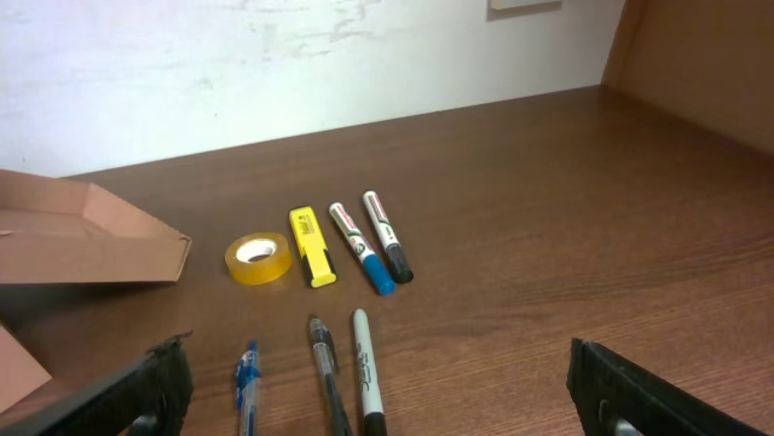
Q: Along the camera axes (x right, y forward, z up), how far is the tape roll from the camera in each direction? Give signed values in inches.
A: (-4.8, 14.6, -1.1)
